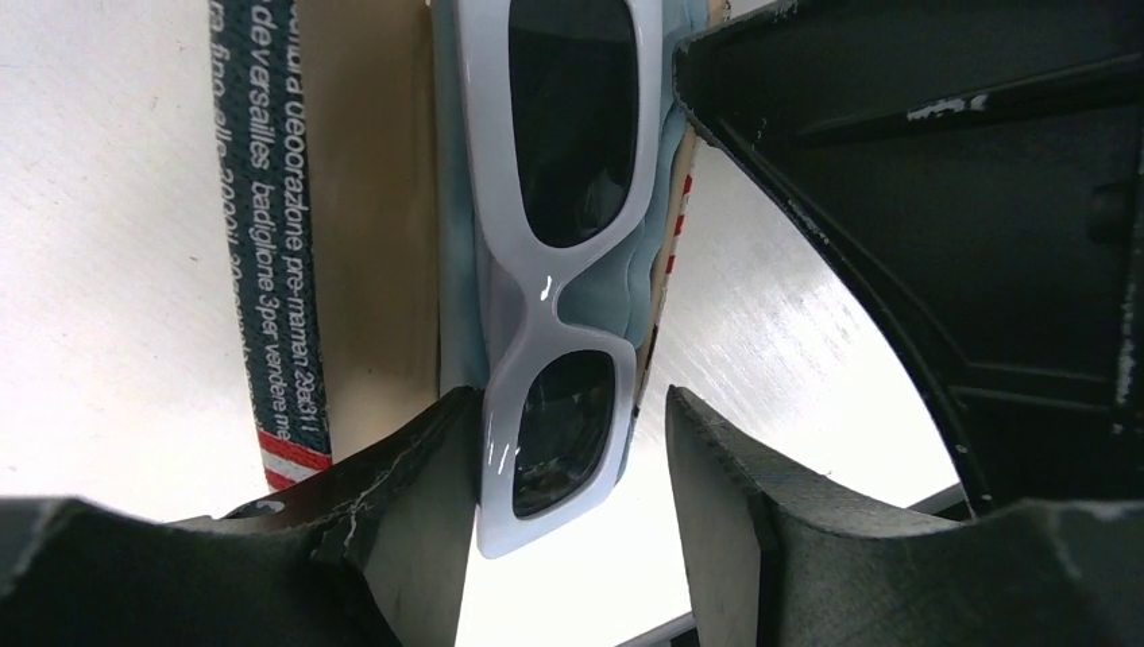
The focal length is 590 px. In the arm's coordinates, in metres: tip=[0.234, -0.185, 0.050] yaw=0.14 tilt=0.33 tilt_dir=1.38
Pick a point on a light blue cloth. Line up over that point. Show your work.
Light blue cloth: pixel (606, 299)
Where the gripper would land: (575, 404)
Gap right in the picture ≈ 0.007 m
Gap up in the picture ≈ 0.029 m
Picture right, in the arm's axes = (cos(yaw), sin(yaw)) = (cos(0.14), sin(0.14)) = (0.990, 0.140)
Picture up, in the arm's axes = (-sin(yaw), cos(yaw)) = (-0.140, 0.990)
Move = gap right · picture right + gap up · picture up = 0.007 · (0.990, 0.140) + 0.029 · (-0.140, 0.990) = (0.003, 0.030) m
Target = tip + move = (0.234, -0.185) + (0.003, 0.030) = (0.237, -0.155) m
Length of the move = √(0.003² + 0.030²) = 0.030 m
Already lined up (within 0.02 m)? 0.030 ≥ 0.02, so no
